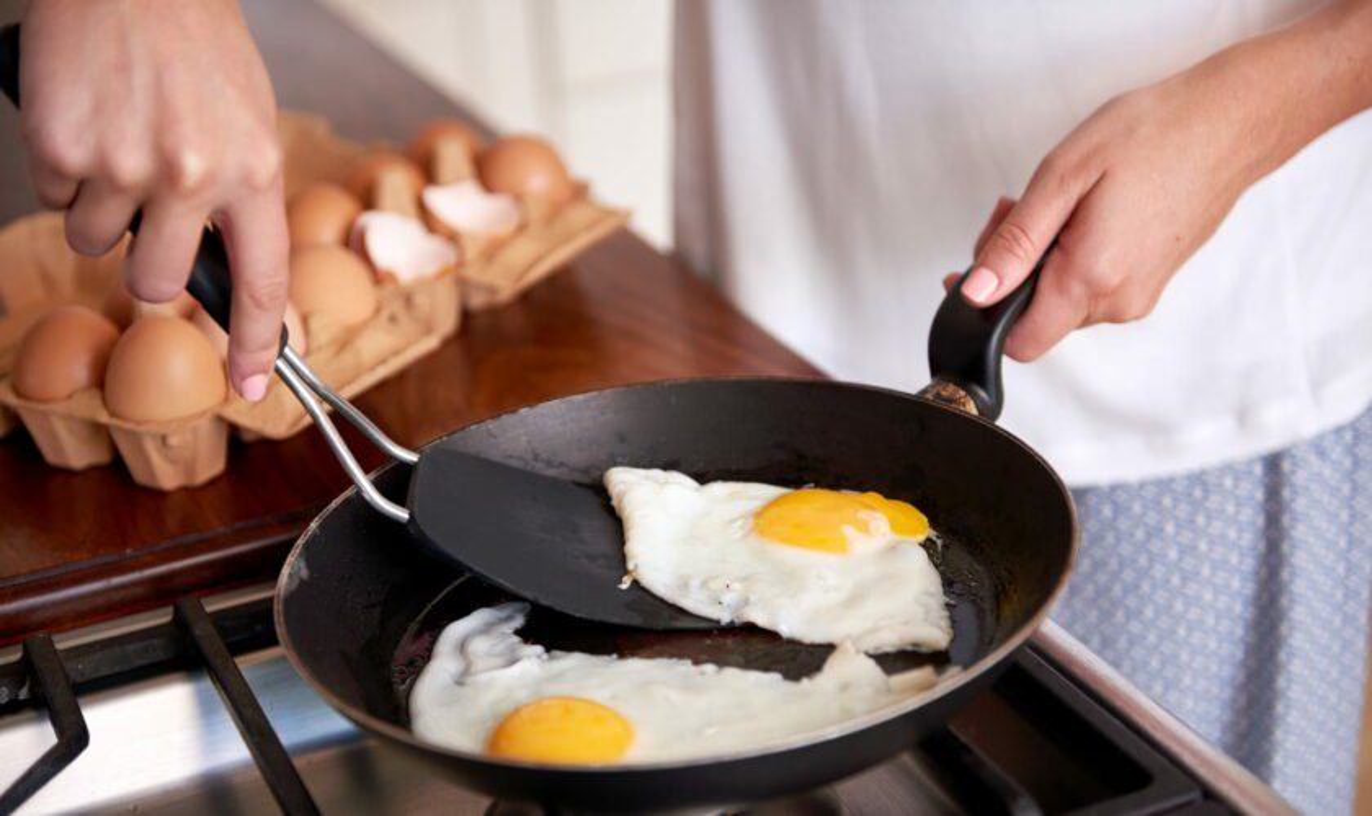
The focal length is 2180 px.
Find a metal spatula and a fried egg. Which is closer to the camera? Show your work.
Metal spatula: pixel (476, 501), depth ≈ 70.5 cm
Fried egg: pixel (626, 700), depth ≈ 63.8 cm
Depths: 63.8 < 70.5
Answer: fried egg
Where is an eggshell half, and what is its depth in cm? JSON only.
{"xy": [402, 247], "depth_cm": 95.9}
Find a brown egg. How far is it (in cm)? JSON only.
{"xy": [162, 372], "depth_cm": 80.5}
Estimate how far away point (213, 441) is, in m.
0.825
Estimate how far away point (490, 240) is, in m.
0.987
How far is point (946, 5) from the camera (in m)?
0.949
